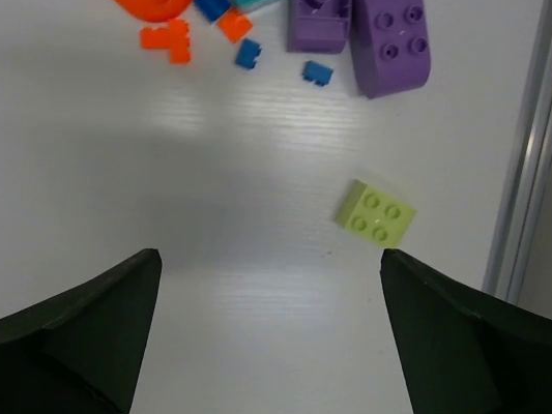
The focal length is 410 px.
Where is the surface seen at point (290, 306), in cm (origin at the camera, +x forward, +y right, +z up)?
(28.6, 1.0, -6.9)

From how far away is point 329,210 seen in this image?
0.272m

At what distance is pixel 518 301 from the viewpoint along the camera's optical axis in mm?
321

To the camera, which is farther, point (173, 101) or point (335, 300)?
point (335, 300)

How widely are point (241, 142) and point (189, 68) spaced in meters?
0.053

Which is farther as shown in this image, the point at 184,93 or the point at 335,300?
the point at 335,300

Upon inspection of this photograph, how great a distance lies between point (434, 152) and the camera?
273 mm

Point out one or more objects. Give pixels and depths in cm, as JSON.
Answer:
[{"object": "metal edge rail", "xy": [539, 121], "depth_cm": 28.0}, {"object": "legos", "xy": [319, 2], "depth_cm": 21.8}]

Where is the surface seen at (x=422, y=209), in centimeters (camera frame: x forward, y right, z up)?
(28.2, 10.1, -0.2)

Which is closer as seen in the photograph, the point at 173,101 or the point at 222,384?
the point at 173,101

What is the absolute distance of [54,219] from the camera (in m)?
0.248

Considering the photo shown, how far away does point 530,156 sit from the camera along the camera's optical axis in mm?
285

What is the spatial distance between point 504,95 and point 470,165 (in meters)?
0.051

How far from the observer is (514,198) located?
0.292 metres

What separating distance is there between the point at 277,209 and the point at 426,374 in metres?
0.170

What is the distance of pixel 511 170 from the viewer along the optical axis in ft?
0.936

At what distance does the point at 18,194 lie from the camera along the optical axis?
0.792ft

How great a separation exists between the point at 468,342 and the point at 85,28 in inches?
9.48
